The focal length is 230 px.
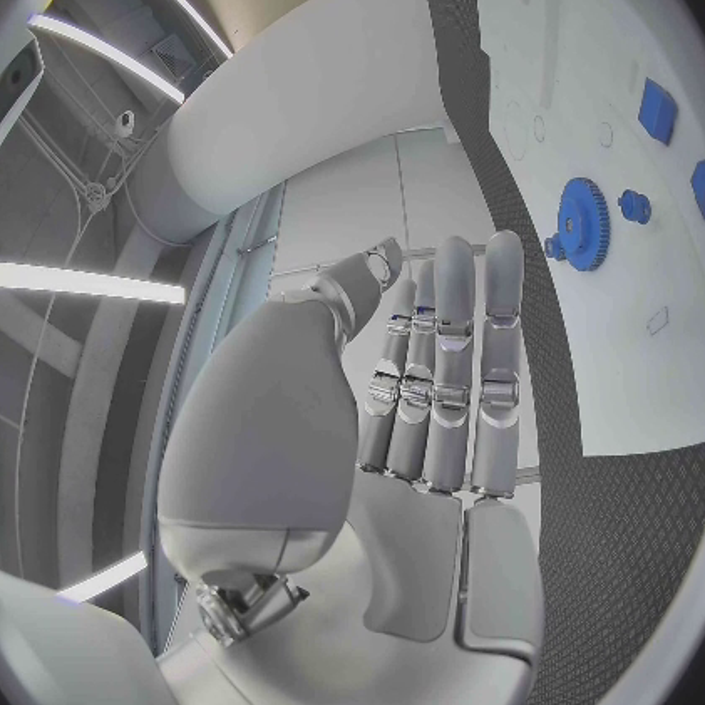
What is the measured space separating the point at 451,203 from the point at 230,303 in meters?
1.949

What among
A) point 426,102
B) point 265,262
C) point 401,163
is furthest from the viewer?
point 265,262

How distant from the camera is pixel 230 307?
6.389ft

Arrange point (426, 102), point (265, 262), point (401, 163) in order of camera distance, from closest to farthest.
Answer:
1. point (426, 102)
2. point (401, 163)
3. point (265, 262)

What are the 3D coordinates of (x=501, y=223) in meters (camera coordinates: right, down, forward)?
(0.240, -0.161, 0.296)

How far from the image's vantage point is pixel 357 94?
0.856 m

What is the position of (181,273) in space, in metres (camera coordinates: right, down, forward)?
(-1.520, -0.553, 1.630)

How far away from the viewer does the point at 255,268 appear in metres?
2.022

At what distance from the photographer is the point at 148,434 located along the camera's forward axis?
106.4cm

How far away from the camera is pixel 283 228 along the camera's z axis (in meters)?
1.431

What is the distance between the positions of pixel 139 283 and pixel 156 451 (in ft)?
2.727

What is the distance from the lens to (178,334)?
1313mm

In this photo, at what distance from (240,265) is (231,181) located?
95.1 cm

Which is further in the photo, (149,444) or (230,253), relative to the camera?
(230,253)

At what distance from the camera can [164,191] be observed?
111.8 centimetres

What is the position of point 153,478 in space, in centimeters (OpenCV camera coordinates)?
(-122.6, 64.6, 100.6)

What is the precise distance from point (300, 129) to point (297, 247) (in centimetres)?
57.5

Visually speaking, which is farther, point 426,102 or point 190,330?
point 190,330

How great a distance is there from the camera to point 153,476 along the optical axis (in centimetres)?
100.9

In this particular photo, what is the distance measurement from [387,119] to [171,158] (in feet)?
4.406

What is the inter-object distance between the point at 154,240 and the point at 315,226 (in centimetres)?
141.9

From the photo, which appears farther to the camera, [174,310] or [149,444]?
[174,310]

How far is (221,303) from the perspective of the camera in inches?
74.06
